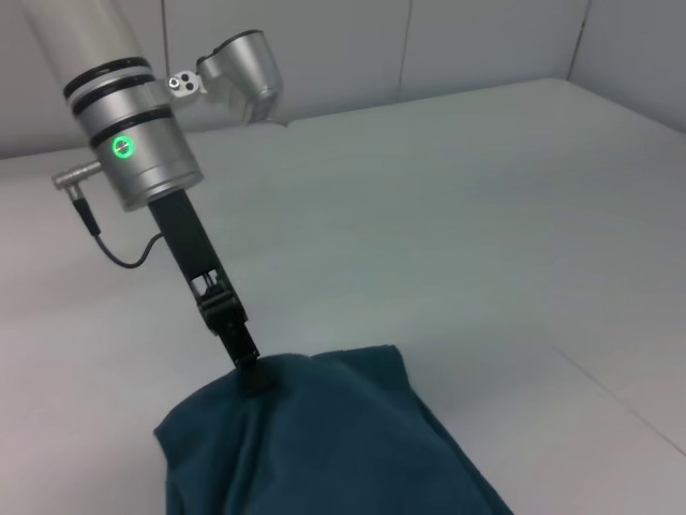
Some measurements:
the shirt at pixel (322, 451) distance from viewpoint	0.438 m.
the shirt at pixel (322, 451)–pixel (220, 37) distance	0.612 m.
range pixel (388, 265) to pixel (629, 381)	0.252 m.
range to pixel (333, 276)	0.664 m.
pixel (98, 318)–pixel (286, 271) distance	0.183 m.
